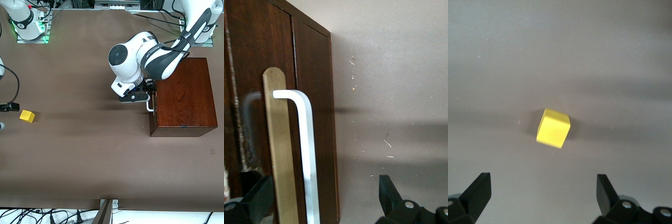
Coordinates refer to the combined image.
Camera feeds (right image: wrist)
To grasp the block at <553, 128>, what opening width is needed? Round it. approx. 5 cm
Guess how far the block at <553, 128> is from the lens. Round it. approx. 33 cm
